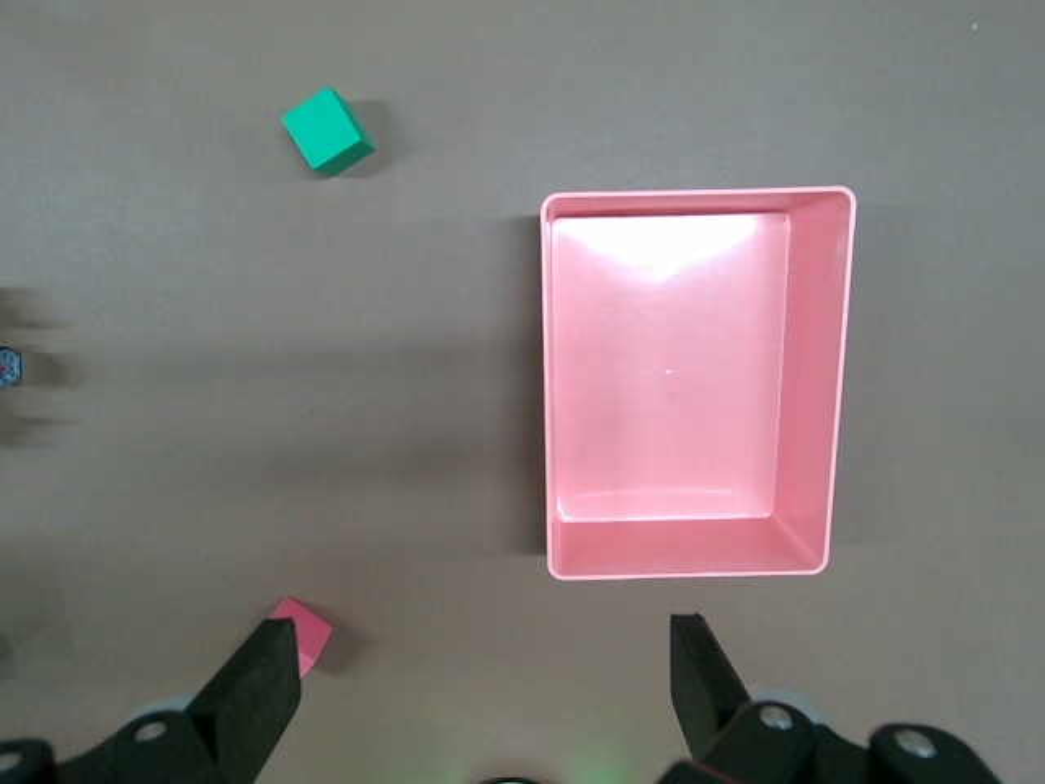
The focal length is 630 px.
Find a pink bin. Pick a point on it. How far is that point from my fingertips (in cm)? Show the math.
Where the fingertips would meet: pixel (484, 624), depth ~ 16.4 cm
Pink bin: pixel (698, 302), depth ~ 59.3 cm
Forward = object depth - fingertip depth = 59.3 - 16.4 = 42.9 cm
Right of the fingertips ~ 17.2 cm
Down from the fingertips ~ -14.6 cm
Straight-line distance = sqrt(forward**2 + right**2 + down**2) = sqrt(42.9**2 + 17.2**2 + (-14.6)**2) = 48.5 cm
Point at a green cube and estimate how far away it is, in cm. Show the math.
Location: (324, 129)
Opposite edges: (301, 150), (353, 117)
Apparent span = sqrt((353 - 301)**2 + (150 - 117)**2) = 62 px
True span ~ 5.2 cm
Distance = focal length * true span / apparent span = 630 * 5.2 / 62 = 52.8 cm
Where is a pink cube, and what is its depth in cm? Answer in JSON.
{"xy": [314, 629], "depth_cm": 65.2}
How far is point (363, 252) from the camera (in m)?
0.588
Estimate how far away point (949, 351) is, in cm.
59.9
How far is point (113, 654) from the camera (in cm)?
68.4
